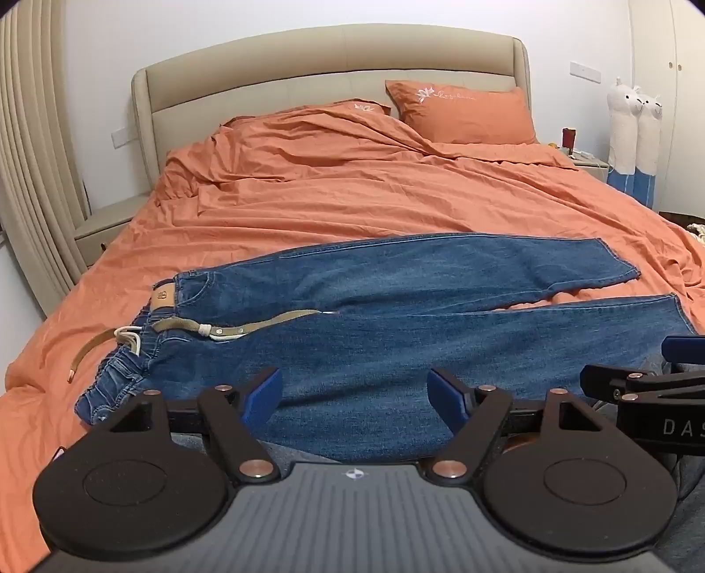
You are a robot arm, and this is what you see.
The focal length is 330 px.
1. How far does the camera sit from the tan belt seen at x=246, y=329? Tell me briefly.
0.421 meters or so.
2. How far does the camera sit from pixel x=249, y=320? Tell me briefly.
0.427 meters or so.
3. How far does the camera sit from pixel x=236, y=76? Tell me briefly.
1.121 meters or so.
